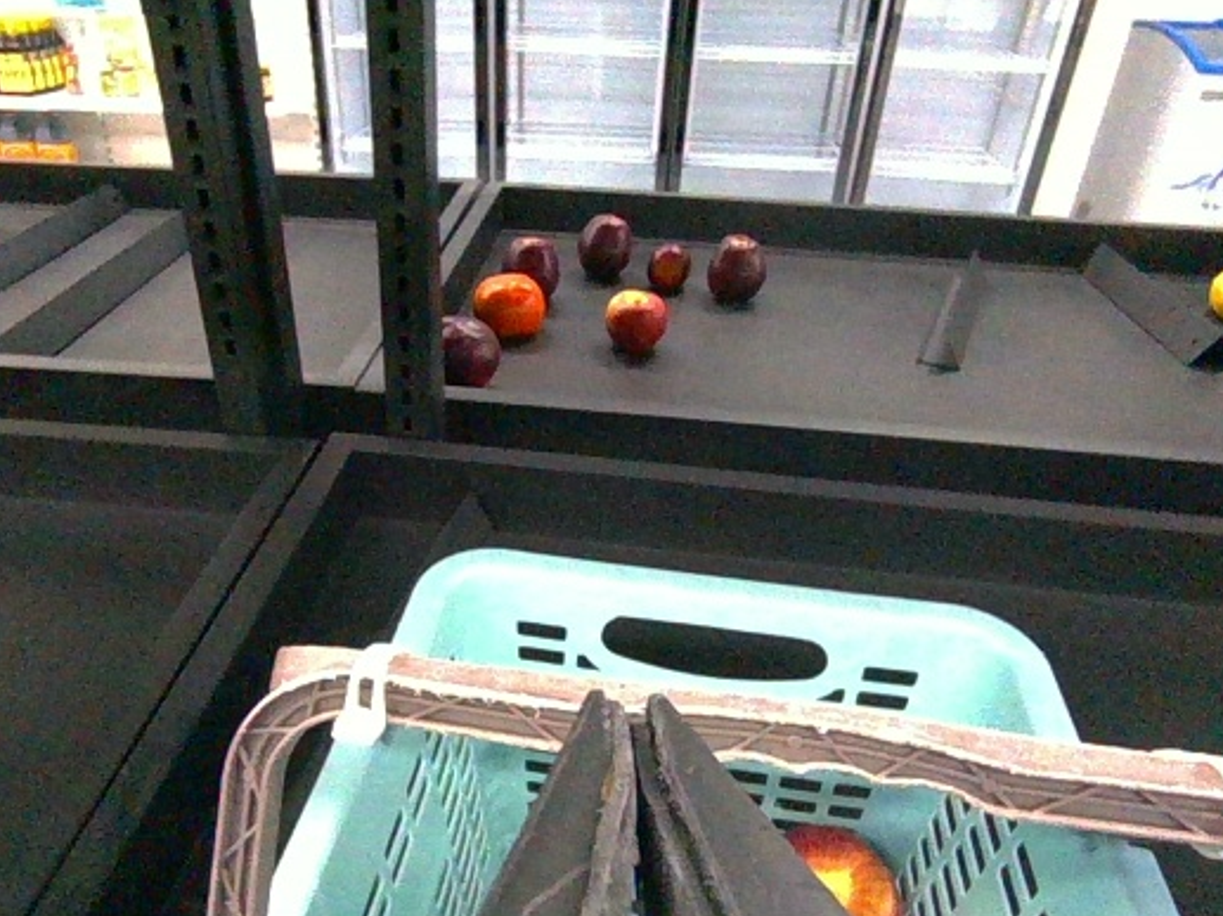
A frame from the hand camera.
<question>Pulled directly away from the camera, would the apple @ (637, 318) lead the way ahead of the orange-red fruit @ (852, 869)?
(a) yes
(b) no</question>
<answer>a</answer>
<question>Facing the camera, which way do I nudge the apple so it gets nearer the orange-red fruit @ (852, 869), my right or left?
(a) right
(b) left</question>
<answer>b</answer>
<question>If the gripper were lined up over the orange-red fruit @ (852, 869) but meant to reach the apple, which way should it shift in the image, left or right?
(a) right
(b) left</question>
<answer>b</answer>
<question>Would the orange-red fruit @ (852, 869) need a longer hook than the apple to pull it in to the camera?
(a) yes
(b) no</question>
<answer>b</answer>
